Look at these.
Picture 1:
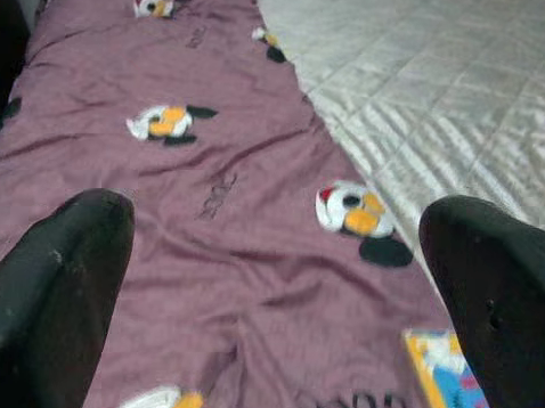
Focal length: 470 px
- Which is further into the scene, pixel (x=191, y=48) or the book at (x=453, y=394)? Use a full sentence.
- Checking pixel (x=191, y=48) against the book at (x=453, y=394), the farther from the camera turns out to be pixel (x=191, y=48).
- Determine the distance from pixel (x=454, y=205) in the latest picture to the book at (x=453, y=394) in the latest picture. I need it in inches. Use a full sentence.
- The book at (x=453, y=394) in the latest picture lies at a distance from pixel (x=454, y=205) in the latest picture of about 12.0 inches.
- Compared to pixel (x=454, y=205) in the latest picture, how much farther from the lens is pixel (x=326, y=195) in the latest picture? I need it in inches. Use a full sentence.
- Relative to the camera, pixel (x=326, y=195) in the latest picture is deeper than pixel (x=454, y=205) in the latest picture by 17.6 inches.
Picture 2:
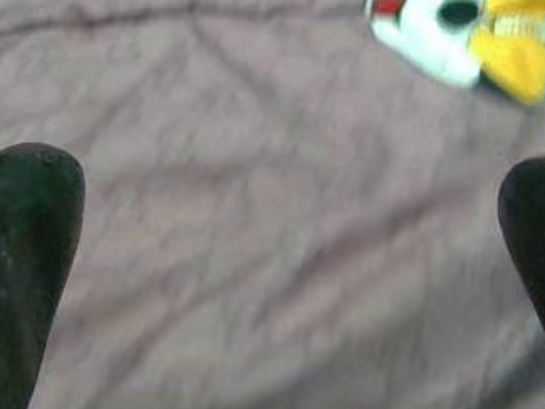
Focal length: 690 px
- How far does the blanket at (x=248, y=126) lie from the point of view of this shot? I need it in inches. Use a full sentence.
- The range from the camera to the blanket at (x=248, y=126) is 9.4 inches.
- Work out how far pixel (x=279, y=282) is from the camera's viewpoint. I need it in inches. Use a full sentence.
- Pixel (x=279, y=282) has a depth from the camera of 7.5 inches.
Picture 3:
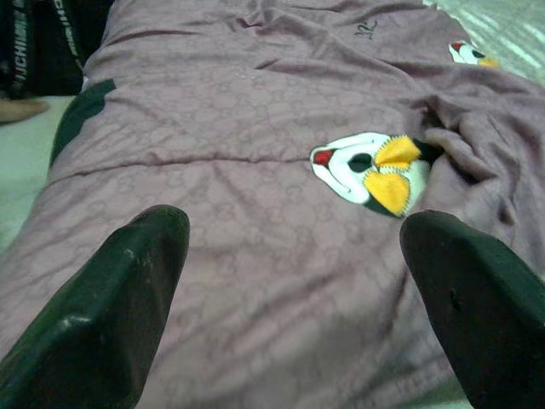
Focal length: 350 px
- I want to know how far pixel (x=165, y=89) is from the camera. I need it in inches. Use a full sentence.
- Pixel (x=165, y=89) sits 12.9 inches from the camera.
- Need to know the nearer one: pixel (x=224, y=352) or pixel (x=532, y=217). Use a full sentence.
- Between pixel (x=532, y=217) and pixel (x=224, y=352), the nearer to the camera turns out to be pixel (x=224, y=352).
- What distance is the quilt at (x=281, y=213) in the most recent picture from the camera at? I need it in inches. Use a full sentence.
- Judging by eye, the quilt at (x=281, y=213) in the most recent picture is 9.2 inches from the camera.
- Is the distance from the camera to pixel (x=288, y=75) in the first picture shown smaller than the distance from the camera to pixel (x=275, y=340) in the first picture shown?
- No
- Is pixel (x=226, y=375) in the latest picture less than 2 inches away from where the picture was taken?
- No
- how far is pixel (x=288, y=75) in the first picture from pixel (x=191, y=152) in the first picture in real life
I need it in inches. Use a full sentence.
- From pixel (x=191, y=152) in the first picture to pixel (x=288, y=75) in the first picture it is 10.1 inches.
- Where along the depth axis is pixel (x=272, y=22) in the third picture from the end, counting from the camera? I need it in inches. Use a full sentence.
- The photo places pixel (x=272, y=22) in the third picture from the end at a depth of 40.6 inches.
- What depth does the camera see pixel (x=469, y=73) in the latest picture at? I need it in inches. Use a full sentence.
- Along the camera's viewing axis, pixel (x=469, y=73) in the latest picture is 15.2 inches out.
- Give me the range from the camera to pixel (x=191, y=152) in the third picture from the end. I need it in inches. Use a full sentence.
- The photo places pixel (x=191, y=152) in the third picture from the end at a depth of 24.3 inches.
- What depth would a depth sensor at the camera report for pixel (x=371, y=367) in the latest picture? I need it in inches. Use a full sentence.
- The camera is separated from pixel (x=371, y=367) in the latest picture by 5.9 inches.
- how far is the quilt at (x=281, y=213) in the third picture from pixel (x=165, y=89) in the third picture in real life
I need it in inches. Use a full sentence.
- The vector from pixel (x=165, y=89) in the third picture to the quilt at (x=281, y=213) in the third picture has a length of 7.3 inches.
